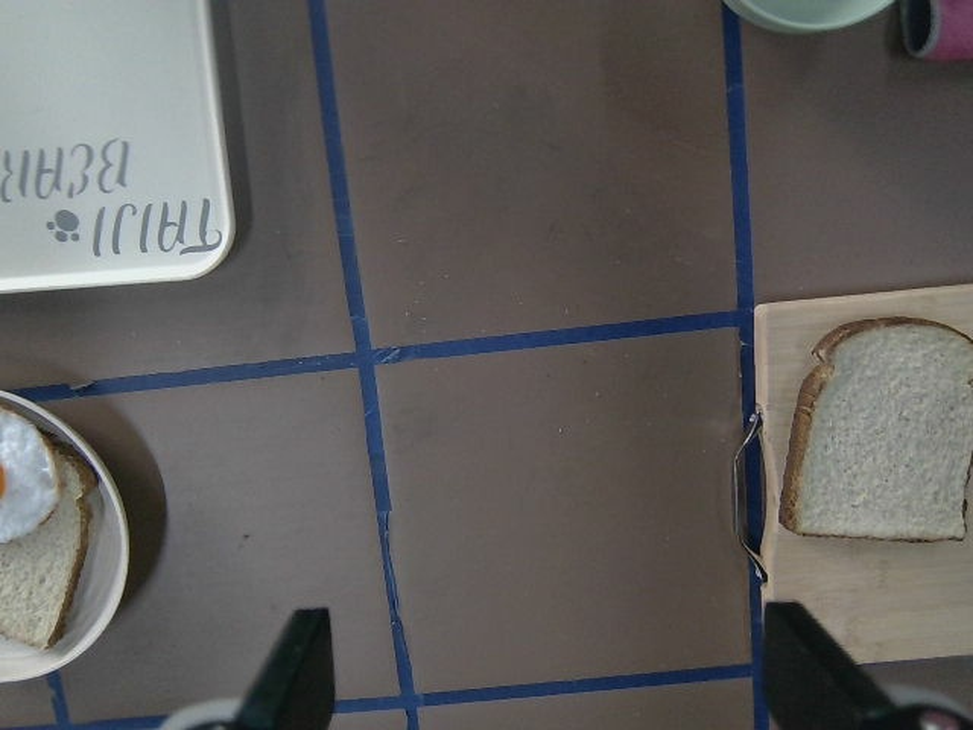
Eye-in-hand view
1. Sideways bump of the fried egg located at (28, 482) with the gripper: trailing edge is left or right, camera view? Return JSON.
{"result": "right"}
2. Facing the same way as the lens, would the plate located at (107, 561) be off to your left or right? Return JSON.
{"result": "left"}
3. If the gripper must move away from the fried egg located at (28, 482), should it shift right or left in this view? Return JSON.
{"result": "right"}
